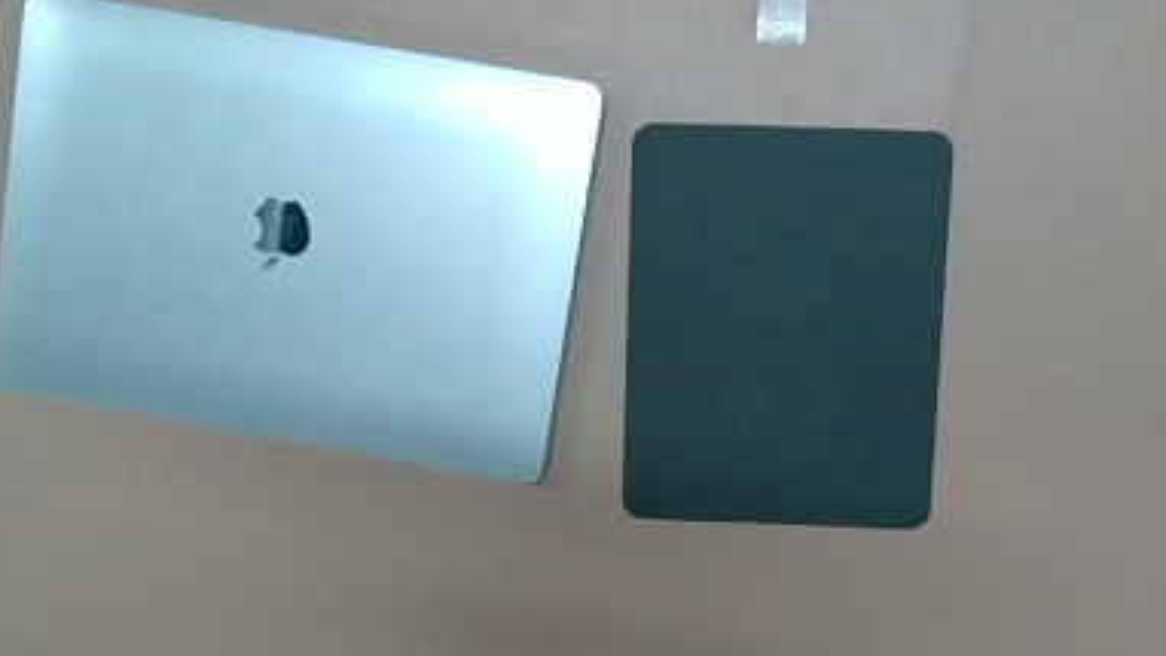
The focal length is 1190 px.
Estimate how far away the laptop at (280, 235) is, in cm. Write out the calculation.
True size ~ 30.5 cm
Edge pixels: (6, 189), (572, 285)
Size in pixels = sqrt((572 - 6)**2 + (285 - 189)**2) = 574 px
Depth = focal length * true size / size in pixels = 1190 * 30.5 / 574 = 63.2 cm
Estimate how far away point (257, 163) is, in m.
0.611
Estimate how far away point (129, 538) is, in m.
0.654
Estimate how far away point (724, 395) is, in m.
0.622
